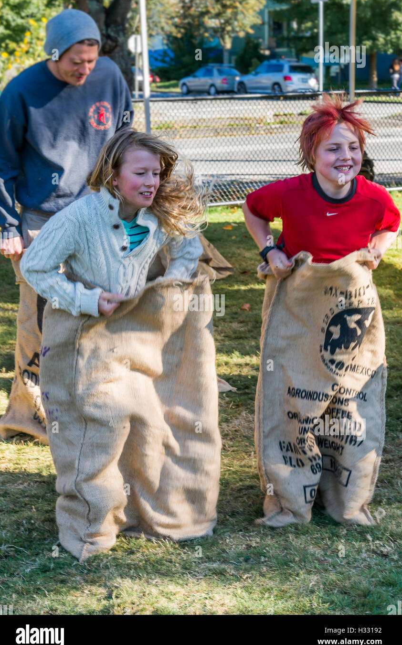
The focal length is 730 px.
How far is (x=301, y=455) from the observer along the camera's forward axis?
3214 mm

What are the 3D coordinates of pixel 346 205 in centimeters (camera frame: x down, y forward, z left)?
(-48, 301, -60)

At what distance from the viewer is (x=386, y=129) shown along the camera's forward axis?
15.7 meters

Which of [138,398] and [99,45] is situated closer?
[138,398]

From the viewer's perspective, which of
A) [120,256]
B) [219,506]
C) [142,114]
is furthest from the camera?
[142,114]

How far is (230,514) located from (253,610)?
74 cm

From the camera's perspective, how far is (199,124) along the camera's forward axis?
516 inches

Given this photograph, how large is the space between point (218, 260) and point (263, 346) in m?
0.73

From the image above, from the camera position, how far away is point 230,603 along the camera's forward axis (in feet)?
8.92

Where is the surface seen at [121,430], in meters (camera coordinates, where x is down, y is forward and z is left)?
(0.43, 2.91, 0.31)

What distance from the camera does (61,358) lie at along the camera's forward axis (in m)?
2.89

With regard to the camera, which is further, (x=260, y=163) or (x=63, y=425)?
(x=260, y=163)

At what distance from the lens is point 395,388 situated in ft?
15.7

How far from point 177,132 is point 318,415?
1056 centimetres

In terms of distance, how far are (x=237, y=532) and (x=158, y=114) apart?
9.60m

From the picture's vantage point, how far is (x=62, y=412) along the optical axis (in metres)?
2.94

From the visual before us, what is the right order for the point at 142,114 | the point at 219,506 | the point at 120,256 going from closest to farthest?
the point at 120,256, the point at 219,506, the point at 142,114

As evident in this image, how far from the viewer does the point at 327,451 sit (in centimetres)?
331

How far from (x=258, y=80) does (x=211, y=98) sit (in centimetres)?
2499

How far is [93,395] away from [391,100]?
10261mm

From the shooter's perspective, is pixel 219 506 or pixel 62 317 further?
pixel 219 506

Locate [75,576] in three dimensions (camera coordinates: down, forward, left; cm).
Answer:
(100, 289, 50)

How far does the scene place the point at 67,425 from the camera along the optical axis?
2.95m
